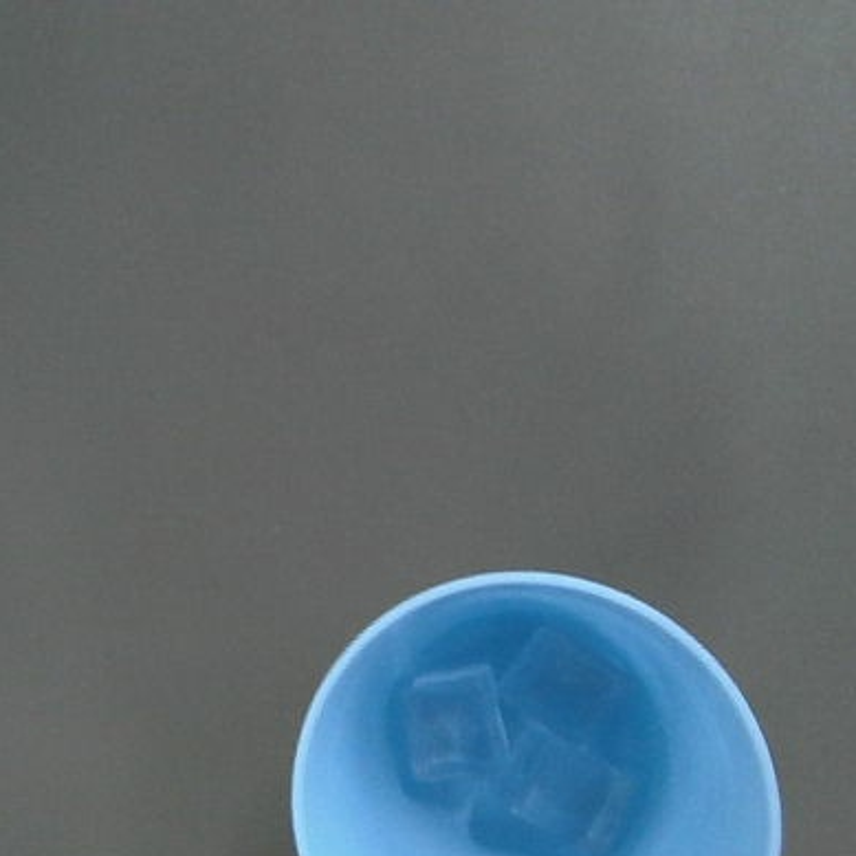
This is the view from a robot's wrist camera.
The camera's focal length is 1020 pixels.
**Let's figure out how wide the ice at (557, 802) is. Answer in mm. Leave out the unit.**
32

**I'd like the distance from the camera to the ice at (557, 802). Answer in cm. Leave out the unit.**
23.3

